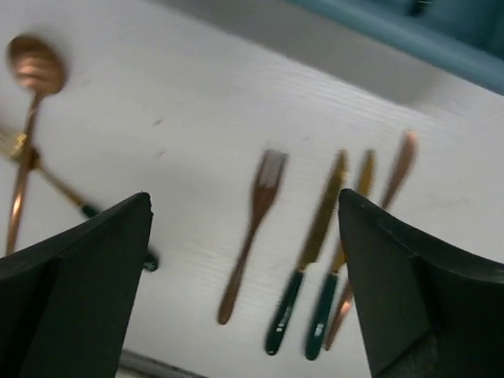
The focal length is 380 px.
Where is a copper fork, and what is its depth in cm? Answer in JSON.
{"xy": [258, 210], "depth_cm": 33.2}
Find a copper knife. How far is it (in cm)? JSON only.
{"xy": [395, 171], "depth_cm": 33.5}
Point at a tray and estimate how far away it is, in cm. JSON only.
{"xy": [400, 27], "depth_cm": 23.4}
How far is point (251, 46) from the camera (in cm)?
32.3
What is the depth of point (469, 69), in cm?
23.8
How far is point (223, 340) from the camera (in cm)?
34.4
